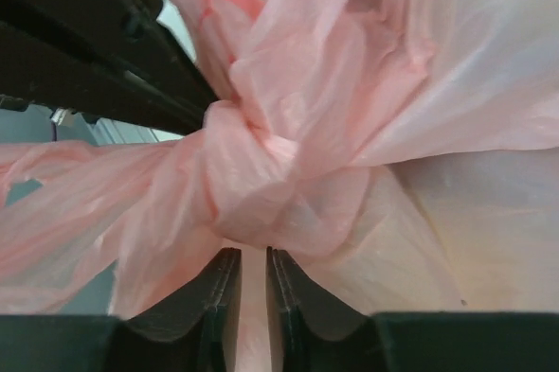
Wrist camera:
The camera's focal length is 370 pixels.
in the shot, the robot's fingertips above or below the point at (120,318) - Above.
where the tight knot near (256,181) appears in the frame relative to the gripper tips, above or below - Above.
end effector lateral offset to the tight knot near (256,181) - Right by 0.004m.
